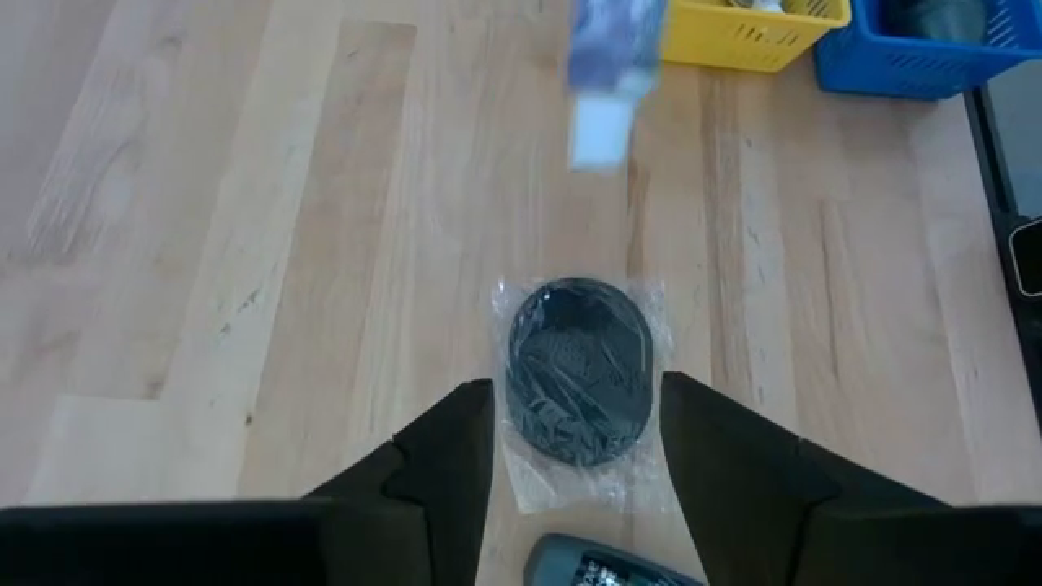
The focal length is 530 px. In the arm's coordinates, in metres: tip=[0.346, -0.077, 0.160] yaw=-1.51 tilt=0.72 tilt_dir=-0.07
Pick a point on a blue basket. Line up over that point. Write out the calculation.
Blue basket: at (873, 64)
Spot straight below the gripper: (510, 453)
Error right in the image ~ 0.211 m
Error up in the image ~ 0.218 m
Image right, in the arm's axes = (cos(yaw), sin(yaw)) = (cos(-1.51), sin(-1.51)) = (0.061, -0.998)
Image up, in the arm's axes = (-sin(yaw), cos(yaw)) = (0.998, 0.061)
Move = error right * image right + error up * image up = 0.211 * (0.061, -0.998) + 0.218 * (0.998, 0.061) = (0.230, -0.197) m
New position = tip + move = (0.346, -0.077) + (0.230, -0.197) = (0.576, -0.274) m
Distance to move = sqrt(0.230**2 + (-0.197)**2) = 0.303 m
Lined up to begin with (within 0.02 m)? 0.303 >= 0.02, so no
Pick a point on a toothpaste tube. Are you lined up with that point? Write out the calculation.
Toothpaste tube: at (616, 25)
Spot straight below the gripper: (510, 453)
Error right in the image ~ 0.013 m
Error up in the image ~ 0.095 m
Image right, in the arm's axes = (cos(yaw), sin(yaw)) = (cos(-1.51), sin(-1.51)) = (0.061, -0.998)
Image up, in the arm's axes = (-sin(yaw), cos(yaw)) = (0.998, 0.061)
Move = error right * image right + error up * image up = 0.013 * (0.061, -0.998) + 0.095 * (0.998, 0.061) = (0.096, -0.007) m
New position = tip + move = (0.346, -0.077) + (0.096, -0.007) = (0.442, -0.084) m
Distance to move = sqrt(0.096**2 + (-0.007)**2) = 0.096 m
Lined up (within 0.02 m)? 0.096 >= 0.02, so no
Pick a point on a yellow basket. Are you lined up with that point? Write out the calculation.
Yellow basket: at (722, 34)
Spot straight below the gripper: (510, 453)
Error right in the image ~ 0.118 m
Error up in the image ~ 0.231 m
Image right, in the arm's axes = (cos(yaw), sin(yaw)) = (cos(-1.51), sin(-1.51)) = (0.061, -0.998)
Image up, in the arm's axes = (-sin(yaw), cos(yaw)) = (0.998, 0.061)
Move = error right * image right + error up * image up = 0.118 * (0.061, -0.998) + 0.231 * (0.998, 0.061) = (0.238, -0.104) m
New position = tip + move = (0.346, -0.077) + (0.238, -0.104) = (0.584, -0.181) m
Distance to move = sqrt(0.238**2 + (-0.104)**2) = 0.260 m
Lined up (within 0.02 m)? 0.260 >= 0.02, so no
